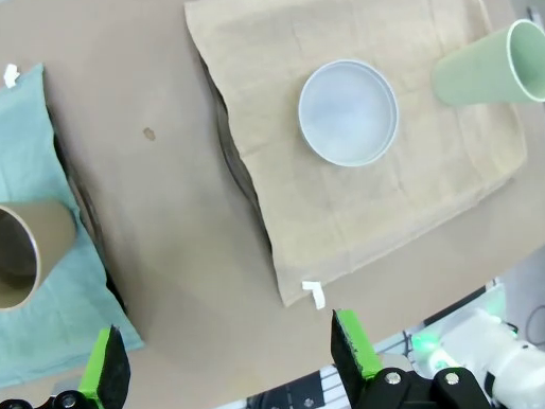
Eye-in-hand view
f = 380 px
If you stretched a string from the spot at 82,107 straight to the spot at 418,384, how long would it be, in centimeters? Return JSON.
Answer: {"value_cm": 42.4}
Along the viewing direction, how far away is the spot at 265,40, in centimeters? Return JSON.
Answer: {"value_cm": 40.4}
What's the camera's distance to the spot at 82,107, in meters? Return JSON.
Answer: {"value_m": 0.390}
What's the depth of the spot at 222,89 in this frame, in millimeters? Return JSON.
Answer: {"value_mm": 396}
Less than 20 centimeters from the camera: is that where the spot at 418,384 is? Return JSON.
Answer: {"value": true}
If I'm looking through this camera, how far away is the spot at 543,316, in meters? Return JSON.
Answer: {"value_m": 1.699}
